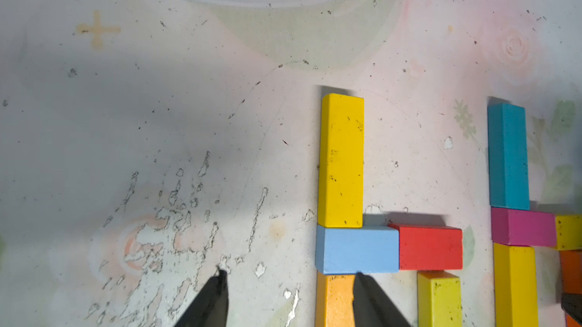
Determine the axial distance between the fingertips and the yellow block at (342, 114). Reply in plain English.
Only counting the approach direction, the yellow block at (342, 114) is forward of the fingertip plane by 11.2 centimeters.
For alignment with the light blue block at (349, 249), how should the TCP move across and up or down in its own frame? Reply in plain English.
Aligning the claw with the light blue block at (349, 249) in gripper coordinates takes 4.1 centimeters to the right and 6.4 centimeters down.
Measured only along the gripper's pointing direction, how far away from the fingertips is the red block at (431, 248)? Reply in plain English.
To be level with the red block at (431, 248), the gripper must still advance 7.6 centimeters.
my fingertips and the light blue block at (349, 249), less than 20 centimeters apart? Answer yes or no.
yes
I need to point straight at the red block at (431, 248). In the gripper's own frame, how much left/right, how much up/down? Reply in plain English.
To center the red block at (431, 248) on the tool axis, the gripper moves 10.8 centimeters to the right and 8.0 centimeters down.
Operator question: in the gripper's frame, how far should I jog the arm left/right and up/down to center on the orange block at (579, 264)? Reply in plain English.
To center the orange block at (579, 264) on the tool axis, the gripper moves 27.0 centimeters to the right and 12.7 centimeters down.
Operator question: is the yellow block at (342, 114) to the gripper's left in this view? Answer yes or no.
no
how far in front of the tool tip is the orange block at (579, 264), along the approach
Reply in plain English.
The fingertips would draw level with the orange block at (579, 264) after a forward move of 9.8 centimeters.
